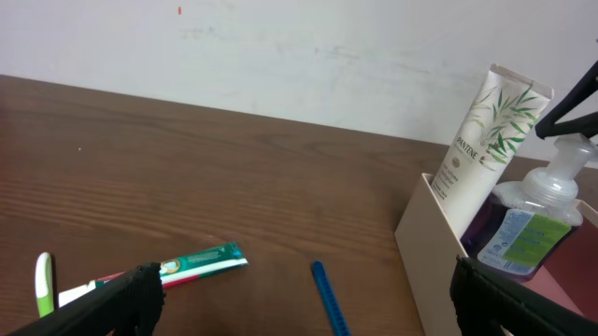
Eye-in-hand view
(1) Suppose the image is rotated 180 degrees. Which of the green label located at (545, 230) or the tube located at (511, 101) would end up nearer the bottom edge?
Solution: the tube
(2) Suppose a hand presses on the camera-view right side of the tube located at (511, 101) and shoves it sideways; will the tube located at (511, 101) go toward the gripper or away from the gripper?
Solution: toward the gripper
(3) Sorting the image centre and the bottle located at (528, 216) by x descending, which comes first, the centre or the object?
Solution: the object
